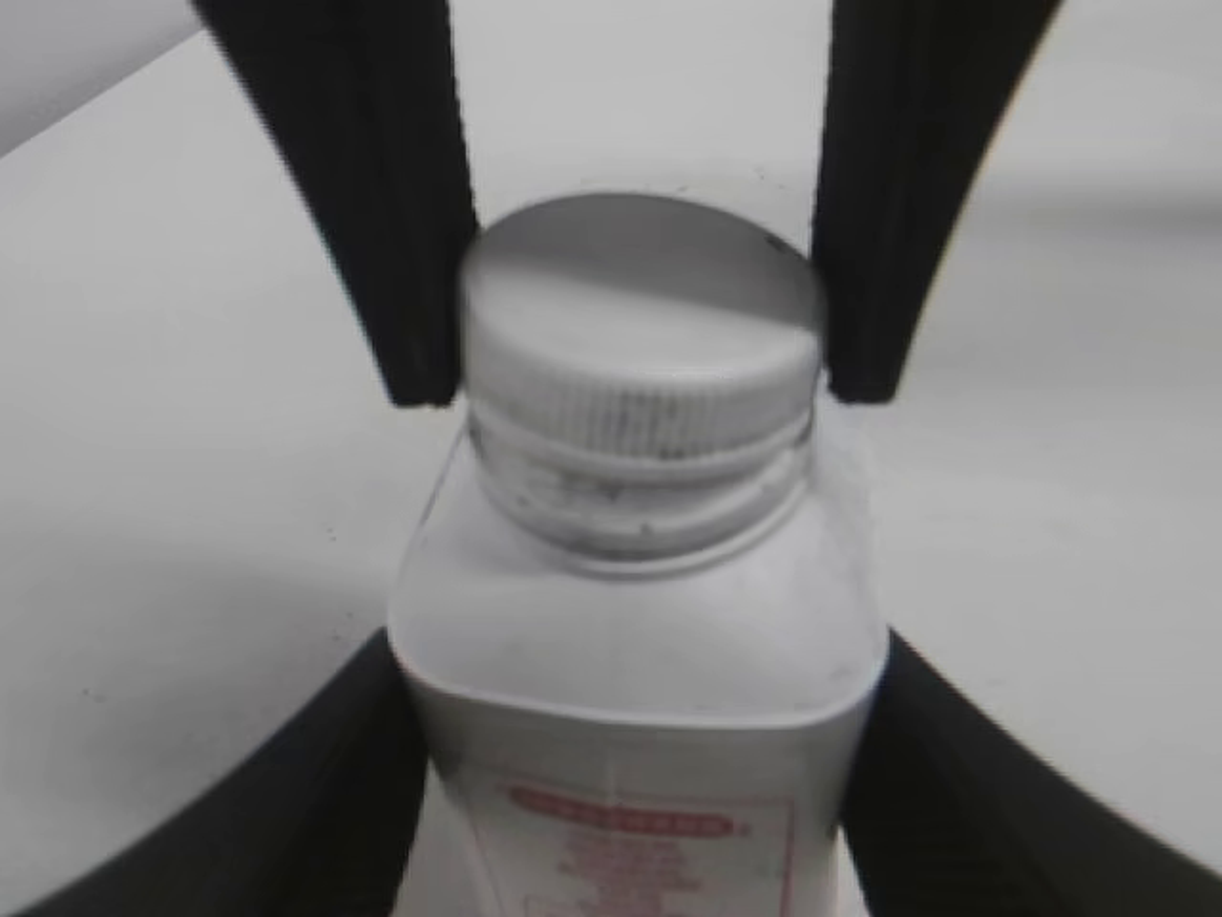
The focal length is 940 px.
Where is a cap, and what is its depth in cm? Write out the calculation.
Position in the image: (642, 329)
Edges: (464, 333), (818, 333)
Apparent size = 818 - 464 = 354 px
Physical size: about 3.2 cm
Depth = focal length * physical size / apparent size = 940 * 3.2 / 354 = 8.5 cm
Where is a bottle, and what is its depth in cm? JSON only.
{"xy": [638, 635], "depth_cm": 9.0}
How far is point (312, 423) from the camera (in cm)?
26.8
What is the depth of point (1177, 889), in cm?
6.8
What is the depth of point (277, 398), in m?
0.277
